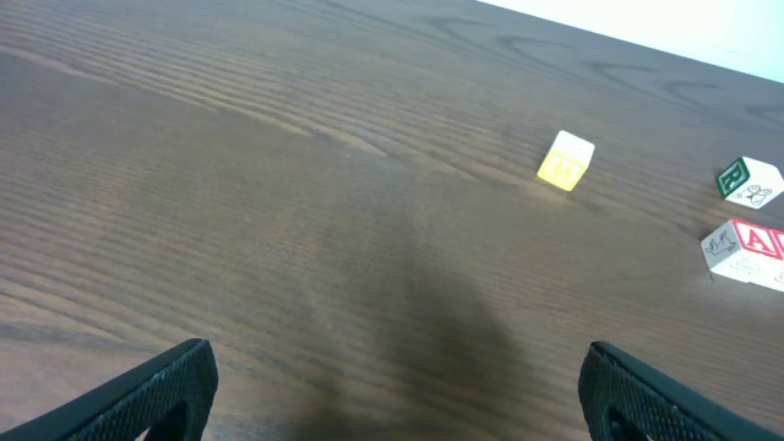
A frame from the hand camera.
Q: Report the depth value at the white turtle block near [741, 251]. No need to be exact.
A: Approx. 273 millimetres.
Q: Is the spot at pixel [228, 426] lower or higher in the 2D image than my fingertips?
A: Lower.
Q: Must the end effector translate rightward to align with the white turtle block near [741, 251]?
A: Yes.
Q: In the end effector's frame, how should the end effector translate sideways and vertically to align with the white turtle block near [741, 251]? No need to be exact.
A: 241 millimetres to the right; 67 millimetres down.
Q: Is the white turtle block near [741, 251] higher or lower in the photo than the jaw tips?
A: Higher.
